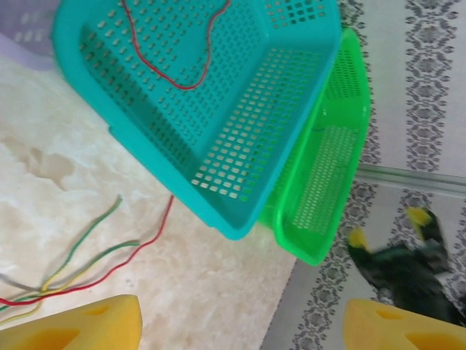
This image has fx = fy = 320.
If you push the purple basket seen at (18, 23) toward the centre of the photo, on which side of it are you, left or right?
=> Left
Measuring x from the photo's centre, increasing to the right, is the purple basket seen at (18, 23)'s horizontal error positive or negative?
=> Negative
